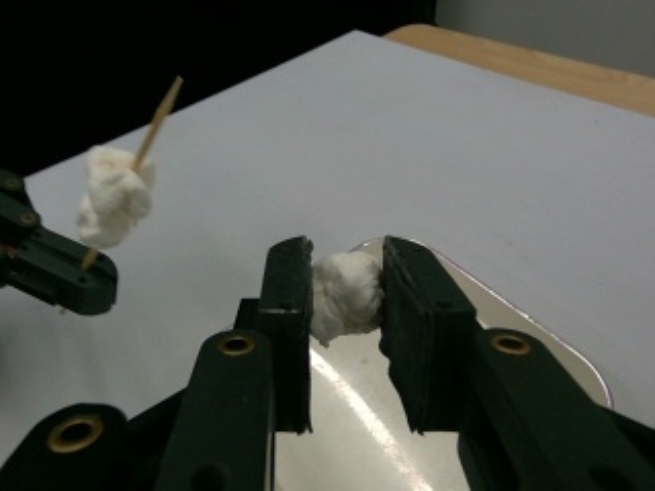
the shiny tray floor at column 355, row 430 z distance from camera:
8.2 inches
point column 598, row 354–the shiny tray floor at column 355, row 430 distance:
4.8 inches
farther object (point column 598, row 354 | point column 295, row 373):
point column 598, row 354
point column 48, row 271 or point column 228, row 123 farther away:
point column 228, row 123
